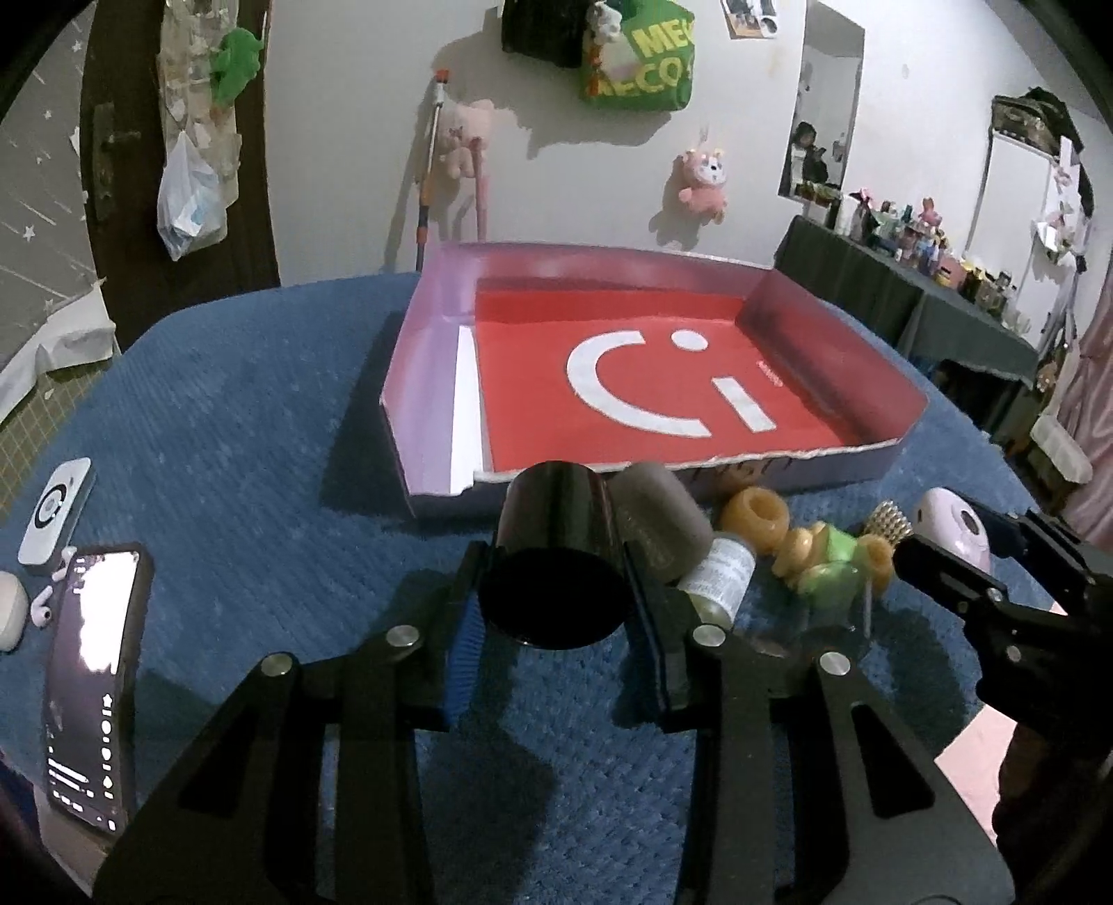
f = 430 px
estimated width of the glossy black cylinder: 1.2 in
the glossy black cylinder length estimate: 2.0 in
distance between the desk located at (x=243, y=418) and the glossy black cylinder located at (x=558, y=564): 10.2 in
the glossy black cylinder vs the desk farther: the desk
the box observed depth: 11.3 in
